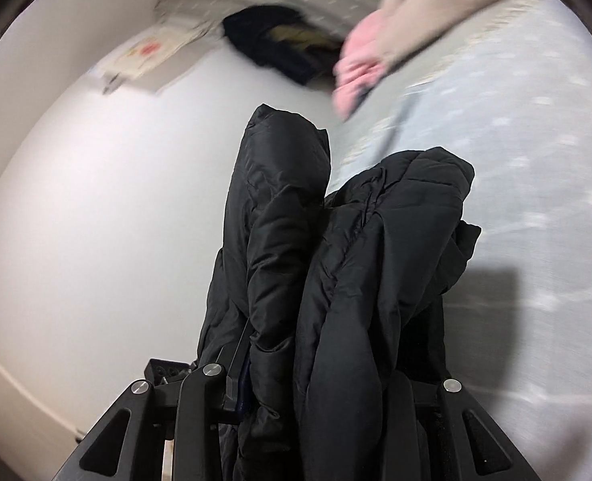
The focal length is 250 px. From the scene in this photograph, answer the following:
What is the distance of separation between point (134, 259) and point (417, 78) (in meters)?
1.32

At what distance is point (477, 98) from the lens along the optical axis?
20.2 centimetres

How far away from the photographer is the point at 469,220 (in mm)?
184

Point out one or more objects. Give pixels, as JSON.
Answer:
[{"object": "bed", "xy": [536, 218]}]

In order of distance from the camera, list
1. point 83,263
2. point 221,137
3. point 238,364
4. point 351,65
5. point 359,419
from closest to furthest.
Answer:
point 359,419 < point 238,364 < point 351,65 < point 83,263 < point 221,137

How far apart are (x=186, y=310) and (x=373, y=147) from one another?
3.541 feet

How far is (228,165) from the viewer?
134.3 centimetres

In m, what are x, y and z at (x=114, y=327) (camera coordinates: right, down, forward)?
(-0.920, 0.423, 0.941)

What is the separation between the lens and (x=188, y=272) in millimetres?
1128

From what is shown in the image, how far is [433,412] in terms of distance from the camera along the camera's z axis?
0.06m

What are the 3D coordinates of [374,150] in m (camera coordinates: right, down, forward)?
(0.146, -0.169, 0.423)

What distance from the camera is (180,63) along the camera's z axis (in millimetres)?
1428

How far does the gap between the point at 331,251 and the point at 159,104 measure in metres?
1.77

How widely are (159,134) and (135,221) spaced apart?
56.0 cm

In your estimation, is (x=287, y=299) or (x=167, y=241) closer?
(x=287, y=299)

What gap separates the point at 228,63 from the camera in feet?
5.21

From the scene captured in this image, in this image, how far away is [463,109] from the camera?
0.23m
